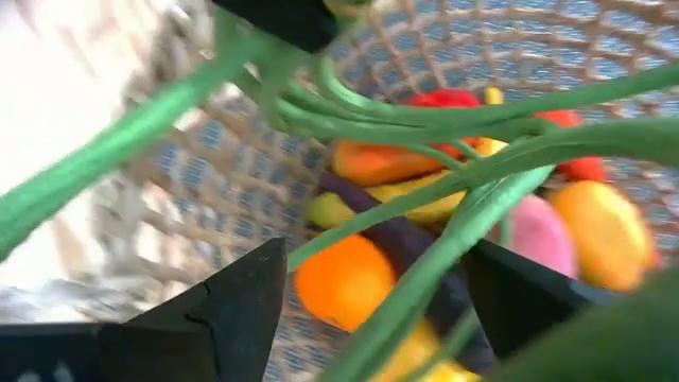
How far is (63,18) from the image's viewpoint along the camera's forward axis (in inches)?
14.30

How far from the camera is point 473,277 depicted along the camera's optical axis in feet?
0.320

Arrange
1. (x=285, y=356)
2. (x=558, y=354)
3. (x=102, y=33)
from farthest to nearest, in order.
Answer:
(x=102, y=33)
(x=285, y=356)
(x=558, y=354)

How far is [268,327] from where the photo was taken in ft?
0.281

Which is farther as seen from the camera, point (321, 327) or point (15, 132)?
point (15, 132)

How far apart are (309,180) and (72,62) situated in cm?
29.9

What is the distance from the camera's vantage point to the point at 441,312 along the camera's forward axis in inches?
7.97

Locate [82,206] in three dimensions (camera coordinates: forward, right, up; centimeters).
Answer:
(33.8, -26.2, -1.6)

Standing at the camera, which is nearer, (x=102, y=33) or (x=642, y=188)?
(x=642, y=188)

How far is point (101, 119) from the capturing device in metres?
0.345

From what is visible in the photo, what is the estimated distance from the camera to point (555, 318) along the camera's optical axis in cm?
6.6

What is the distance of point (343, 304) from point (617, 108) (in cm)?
25.1

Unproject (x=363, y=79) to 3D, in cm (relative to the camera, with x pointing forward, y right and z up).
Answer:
(26.6, 1.3, 8.6)

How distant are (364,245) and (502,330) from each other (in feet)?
0.478

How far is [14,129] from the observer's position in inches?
14.07

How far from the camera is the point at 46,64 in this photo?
14.19 inches

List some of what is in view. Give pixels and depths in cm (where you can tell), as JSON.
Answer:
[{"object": "green stalks", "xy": [446, 244]}, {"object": "dark eggplant", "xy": [408, 249], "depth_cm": 22.0}, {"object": "pink fruit", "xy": [536, 239], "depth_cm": 20.8}]

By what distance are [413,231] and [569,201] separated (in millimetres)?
116
